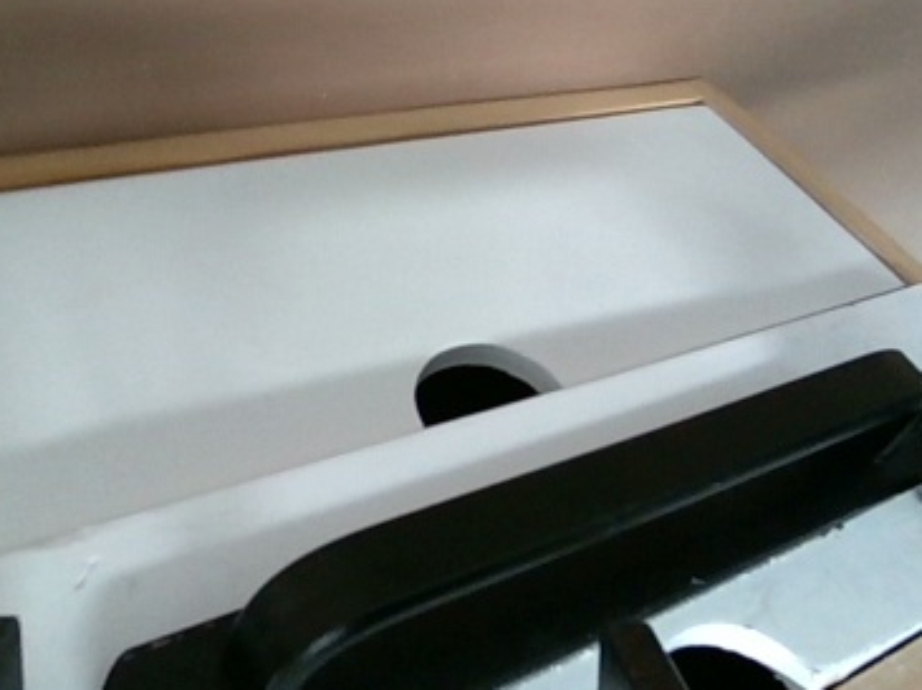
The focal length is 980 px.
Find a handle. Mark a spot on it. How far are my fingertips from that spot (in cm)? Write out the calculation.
Where the fingertips would meet: pixel (315, 641), depth ≈ 16.4 cm
Handle: pixel (546, 580), depth ≈ 18.0 cm
Ahead = object depth − fingertip depth = 18.0 − 16.4 = 1.6 cm
Right of the fingertips ≈ 4.2 cm
Down from the fingertips ≈ -0.5 cm
Distance = √(ahead² + right² + down²) = √(1.6² + 4.2² + (-0.5)²) = 4.5 cm
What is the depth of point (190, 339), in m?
0.229
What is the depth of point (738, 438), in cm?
20.5
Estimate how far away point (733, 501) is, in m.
0.203
